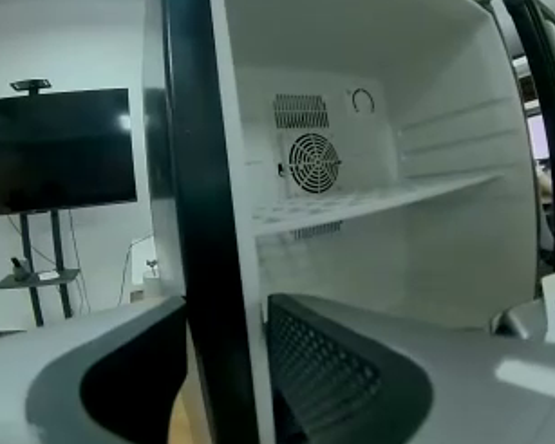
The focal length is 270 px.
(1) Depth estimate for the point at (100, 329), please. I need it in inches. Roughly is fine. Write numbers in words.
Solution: Three inches
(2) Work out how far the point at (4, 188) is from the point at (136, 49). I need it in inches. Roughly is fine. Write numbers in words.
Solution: Fifty-seven inches
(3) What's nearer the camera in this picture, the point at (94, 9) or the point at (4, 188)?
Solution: The point at (4, 188)
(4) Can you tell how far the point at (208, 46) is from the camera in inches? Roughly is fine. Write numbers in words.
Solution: Four inches
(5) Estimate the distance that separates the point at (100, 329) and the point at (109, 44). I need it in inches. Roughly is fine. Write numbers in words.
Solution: Ninety-five inches
